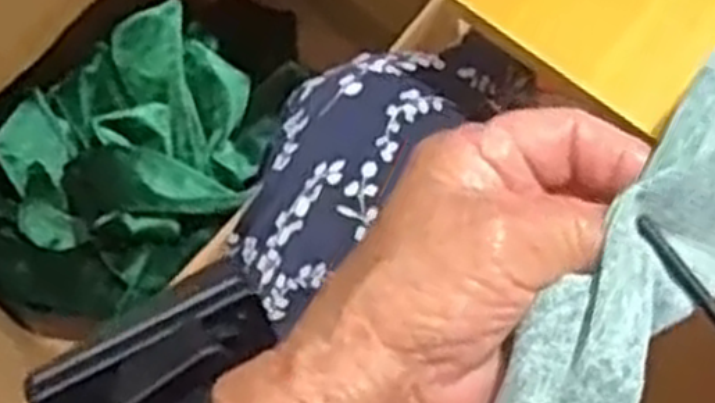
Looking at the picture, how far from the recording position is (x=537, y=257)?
0.309 metres

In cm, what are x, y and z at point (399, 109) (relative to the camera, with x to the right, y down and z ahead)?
(1.6, -3.4, 41.7)

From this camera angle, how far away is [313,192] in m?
0.415

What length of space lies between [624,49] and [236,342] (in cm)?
16.4

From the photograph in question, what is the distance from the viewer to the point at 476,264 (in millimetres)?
302

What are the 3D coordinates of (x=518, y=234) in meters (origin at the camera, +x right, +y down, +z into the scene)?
(0.045, 0.009, 0.306)

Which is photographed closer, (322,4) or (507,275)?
(507,275)

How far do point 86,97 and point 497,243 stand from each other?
1.946ft

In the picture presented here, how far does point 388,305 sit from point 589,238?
0.062 metres

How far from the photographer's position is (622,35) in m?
0.376

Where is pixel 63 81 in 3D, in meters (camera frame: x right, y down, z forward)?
(-0.213, -0.087, 0.840)

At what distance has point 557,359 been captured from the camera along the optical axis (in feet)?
1.021

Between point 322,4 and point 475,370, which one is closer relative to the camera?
point 475,370

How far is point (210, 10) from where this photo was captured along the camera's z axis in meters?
0.918

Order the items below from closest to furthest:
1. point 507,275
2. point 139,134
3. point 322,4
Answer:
point 507,275 < point 139,134 < point 322,4

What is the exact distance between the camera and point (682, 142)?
319 mm

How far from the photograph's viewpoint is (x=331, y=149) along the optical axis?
41.7cm

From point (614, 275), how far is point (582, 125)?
48 mm

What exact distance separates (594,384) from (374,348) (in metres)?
0.062

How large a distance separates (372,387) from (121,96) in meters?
0.583

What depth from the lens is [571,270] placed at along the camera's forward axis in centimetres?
31.6

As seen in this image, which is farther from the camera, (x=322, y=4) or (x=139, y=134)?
(x=322, y=4)

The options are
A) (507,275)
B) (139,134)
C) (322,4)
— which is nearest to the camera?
(507,275)
